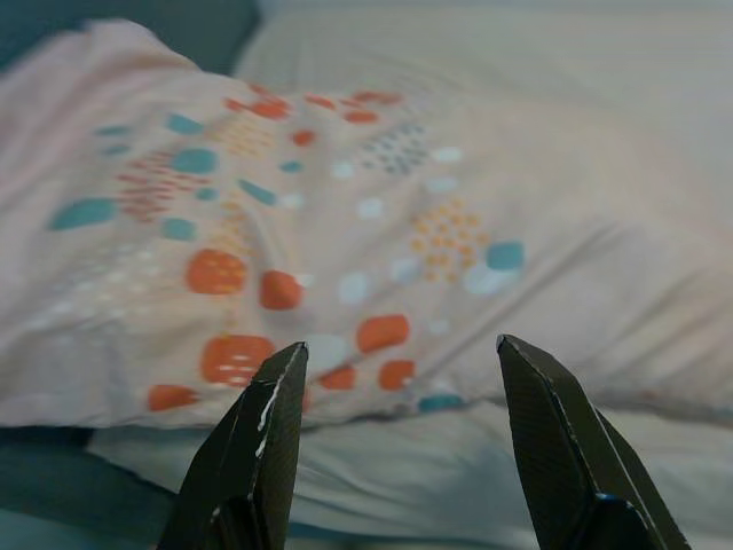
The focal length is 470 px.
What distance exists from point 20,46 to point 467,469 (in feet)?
1.481

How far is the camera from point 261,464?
0.075 meters

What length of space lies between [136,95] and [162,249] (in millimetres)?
170

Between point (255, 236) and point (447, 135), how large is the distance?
0.169m

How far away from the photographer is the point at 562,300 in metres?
0.294

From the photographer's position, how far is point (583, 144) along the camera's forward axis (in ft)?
1.192

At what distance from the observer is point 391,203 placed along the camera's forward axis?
0.315 m

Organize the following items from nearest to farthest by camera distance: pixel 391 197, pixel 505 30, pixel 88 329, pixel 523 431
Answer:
pixel 523 431, pixel 88 329, pixel 391 197, pixel 505 30

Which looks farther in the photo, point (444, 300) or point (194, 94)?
point (194, 94)

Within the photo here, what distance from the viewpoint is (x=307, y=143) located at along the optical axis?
1.152ft

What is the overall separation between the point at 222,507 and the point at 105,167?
0.290m

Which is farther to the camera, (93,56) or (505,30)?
(505,30)

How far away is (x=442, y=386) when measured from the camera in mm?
300

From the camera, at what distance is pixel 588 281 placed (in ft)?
0.967

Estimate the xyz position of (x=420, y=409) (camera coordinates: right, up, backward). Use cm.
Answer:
(3.4, -8.8, -30.7)

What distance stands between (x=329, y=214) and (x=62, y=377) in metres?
0.176

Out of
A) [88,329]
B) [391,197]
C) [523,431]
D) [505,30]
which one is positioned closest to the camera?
[523,431]

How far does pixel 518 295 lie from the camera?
11.48 inches

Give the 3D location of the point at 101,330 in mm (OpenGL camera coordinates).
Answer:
(-140, -29, -244)

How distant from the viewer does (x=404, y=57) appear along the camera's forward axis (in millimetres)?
786

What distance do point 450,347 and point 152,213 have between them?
0.646 ft

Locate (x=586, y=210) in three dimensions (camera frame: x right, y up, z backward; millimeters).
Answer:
(147, 44, -312)
